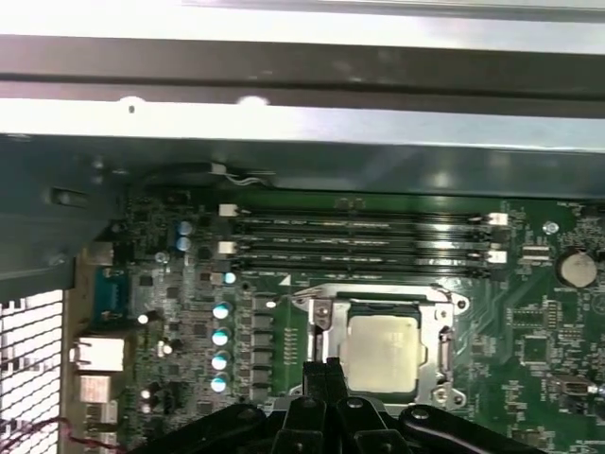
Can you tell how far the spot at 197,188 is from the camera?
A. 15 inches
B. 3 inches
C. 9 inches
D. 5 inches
C

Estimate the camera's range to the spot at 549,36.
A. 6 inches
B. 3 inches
B

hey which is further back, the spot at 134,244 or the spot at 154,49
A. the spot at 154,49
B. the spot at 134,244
B

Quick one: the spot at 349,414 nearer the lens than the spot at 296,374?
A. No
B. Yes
B

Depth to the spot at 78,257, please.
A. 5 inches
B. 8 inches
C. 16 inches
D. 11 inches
B

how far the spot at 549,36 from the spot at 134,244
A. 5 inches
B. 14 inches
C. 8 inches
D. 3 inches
C

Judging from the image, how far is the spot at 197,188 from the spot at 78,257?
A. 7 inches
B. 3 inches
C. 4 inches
B

